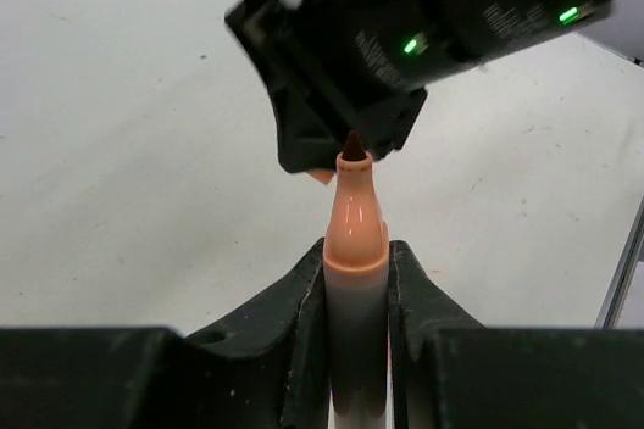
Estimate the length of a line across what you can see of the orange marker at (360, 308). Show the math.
Real size ≈ 1.3 cm
Edge pixels: (327, 308), (386, 308)
Apparent size = 386 − 327 = 59 px
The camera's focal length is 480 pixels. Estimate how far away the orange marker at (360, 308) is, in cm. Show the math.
Depth = focal length × real size / apparent size = 480 × 1.3 / 59 = 10.6 cm
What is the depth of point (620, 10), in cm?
67.8
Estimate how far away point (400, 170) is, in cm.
47.8
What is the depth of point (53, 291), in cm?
35.5
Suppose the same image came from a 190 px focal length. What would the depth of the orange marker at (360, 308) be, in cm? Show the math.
Depth = focal length × real size / apparent size = 190 × 1.3 / 59 = 4.2 cm
